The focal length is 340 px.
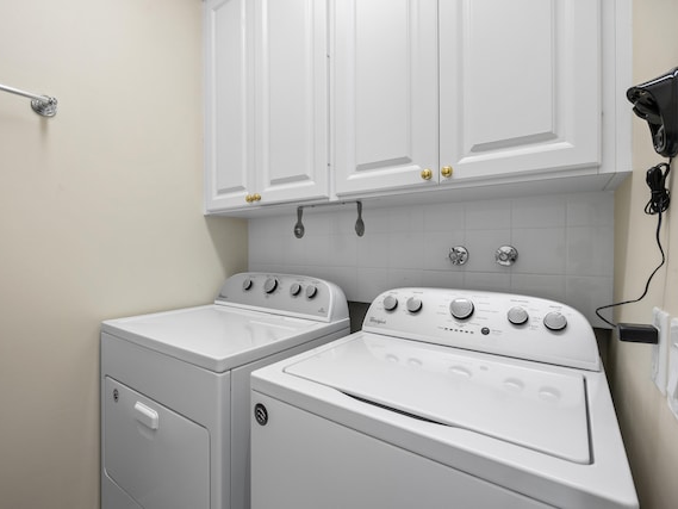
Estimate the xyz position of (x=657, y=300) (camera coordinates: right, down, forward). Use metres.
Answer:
(0.57, 0.08, 0.62)

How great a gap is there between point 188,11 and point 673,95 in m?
1.89

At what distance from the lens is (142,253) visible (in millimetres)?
1458

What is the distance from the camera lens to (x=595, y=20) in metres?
0.81

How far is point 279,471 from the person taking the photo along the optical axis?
2.50ft

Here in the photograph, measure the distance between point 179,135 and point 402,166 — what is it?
1122 millimetres

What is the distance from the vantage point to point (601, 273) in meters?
1.09

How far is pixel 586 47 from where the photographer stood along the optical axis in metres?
0.82

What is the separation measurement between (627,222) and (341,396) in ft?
2.76

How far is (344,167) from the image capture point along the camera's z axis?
1197 mm

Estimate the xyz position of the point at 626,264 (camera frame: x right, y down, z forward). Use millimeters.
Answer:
(737, 24, 890)

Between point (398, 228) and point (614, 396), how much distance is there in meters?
0.89

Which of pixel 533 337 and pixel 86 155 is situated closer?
pixel 533 337

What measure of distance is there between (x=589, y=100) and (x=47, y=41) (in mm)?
1746

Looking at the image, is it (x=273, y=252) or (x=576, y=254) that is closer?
(x=576, y=254)

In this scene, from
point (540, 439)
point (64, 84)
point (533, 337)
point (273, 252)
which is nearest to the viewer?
point (540, 439)

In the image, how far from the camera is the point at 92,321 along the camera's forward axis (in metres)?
1.30

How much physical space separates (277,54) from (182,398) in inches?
51.6

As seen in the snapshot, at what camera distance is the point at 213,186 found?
162 centimetres

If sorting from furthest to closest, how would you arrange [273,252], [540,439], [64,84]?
1. [273,252]
2. [64,84]
3. [540,439]

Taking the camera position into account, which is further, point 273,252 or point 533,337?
point 273,252

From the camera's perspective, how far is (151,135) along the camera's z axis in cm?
148

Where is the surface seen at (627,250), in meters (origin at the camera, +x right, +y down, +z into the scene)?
(0.73, -0.01, 0.88)
